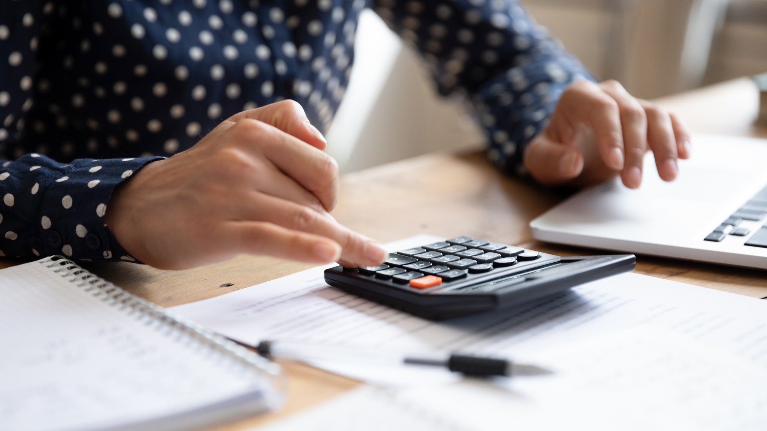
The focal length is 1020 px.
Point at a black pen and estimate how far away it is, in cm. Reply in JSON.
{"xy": [393, 359], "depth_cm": 44.2}
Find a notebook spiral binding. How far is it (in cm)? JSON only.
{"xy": [163, 318], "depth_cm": 46.2}
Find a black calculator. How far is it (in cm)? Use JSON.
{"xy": [471, 277], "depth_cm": 50.2}
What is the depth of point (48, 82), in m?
0.725
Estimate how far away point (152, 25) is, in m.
0.715
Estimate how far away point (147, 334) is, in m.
0.446
